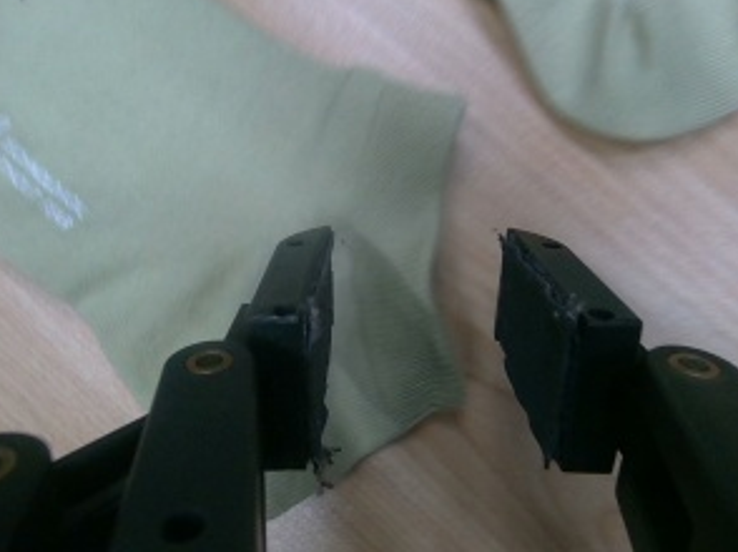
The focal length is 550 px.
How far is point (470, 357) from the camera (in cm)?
11.8
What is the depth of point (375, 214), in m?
0.12
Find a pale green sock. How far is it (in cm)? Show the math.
Location: (126, 139)
Opposite edges: (82, 311), (226, 10)
Apparent span = √((226 − 82)² + (311 − 10)²) = 334 px
Real span ≈ 7.8 cm
Distance from the camera = focal length × real span / apparent span = 550 × 7.8 / 334 = 12.8 cm
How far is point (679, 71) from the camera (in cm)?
12.6
